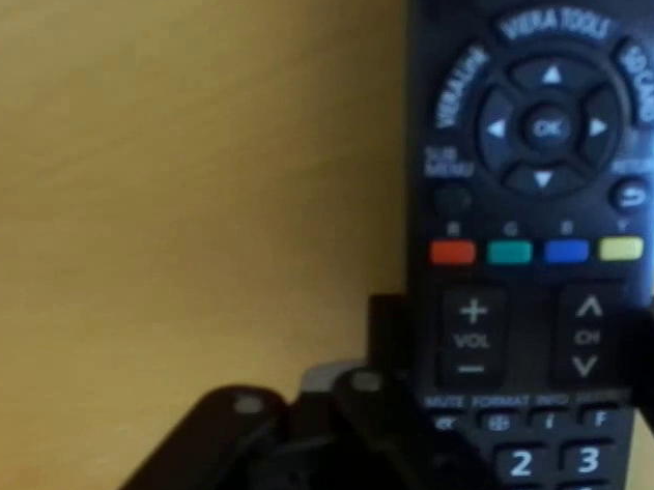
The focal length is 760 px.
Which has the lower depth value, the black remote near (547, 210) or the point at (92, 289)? black remote near (547, 210)
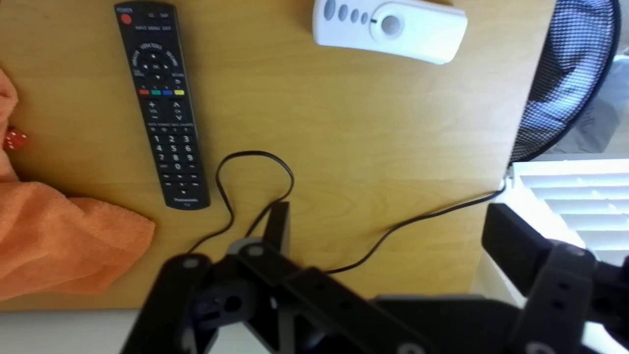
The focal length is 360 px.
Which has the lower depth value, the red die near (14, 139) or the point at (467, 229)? red die near (14, 139)
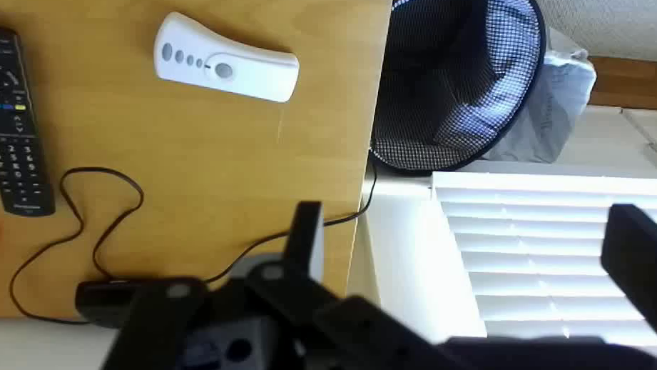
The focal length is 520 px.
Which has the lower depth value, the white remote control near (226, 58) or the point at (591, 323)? white remote control near (226, 58)
